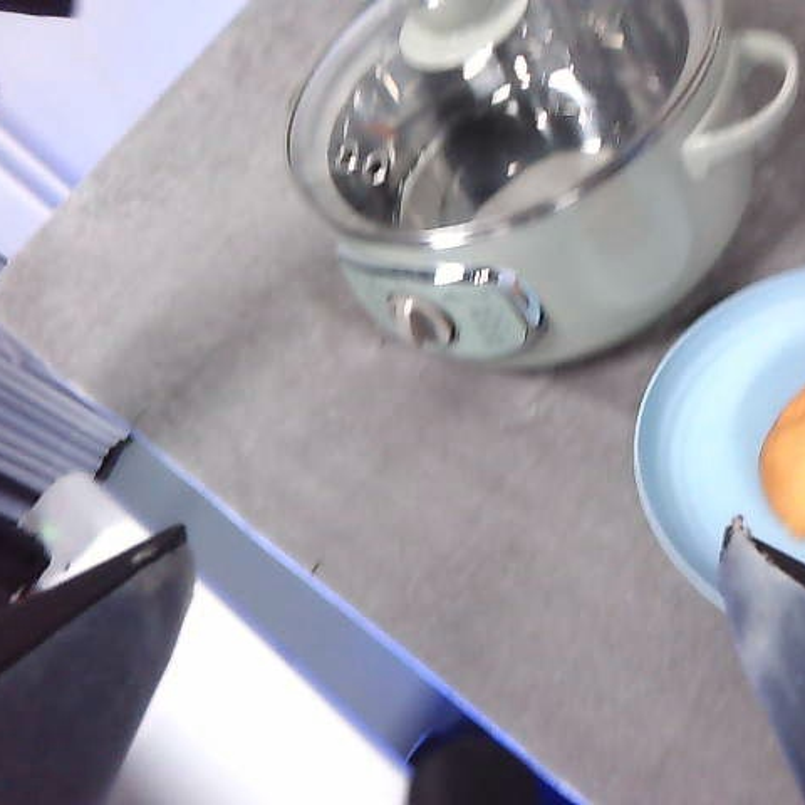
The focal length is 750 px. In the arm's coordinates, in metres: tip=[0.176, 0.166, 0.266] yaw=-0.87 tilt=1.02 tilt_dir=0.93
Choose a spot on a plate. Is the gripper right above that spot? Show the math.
Plate: at (715, 420)
Spot straight below the gripper: (657, 775)
Gap right in the image ≈ 0.056 m
Gap up in the image ≈ 0.164 m
Image right, in the arm's axes = (cos(yaw), sin(yaw)) = (cos(-0.87), sin(-0.87)) = (0.645, -0.764)
Image up, in the arm's axes = (-sin(yaw), cos(yaw)) = (0.764, 0.645)
Move = gap right · image right + gap up · image up = 0.056 · (0.645, -0.764) + 0.164 · (0.764, 0.645) = (0.161, 0.063) m
Target = tip + move = (0.176, 0.166) + (0.161, 0.063) = (0.337, 0.229) m
Distance to move = √(0.161² + 0.063²) = 0.173 m
Lined up (within 0.02 m)? 0.173 ≥ 0.02, so no
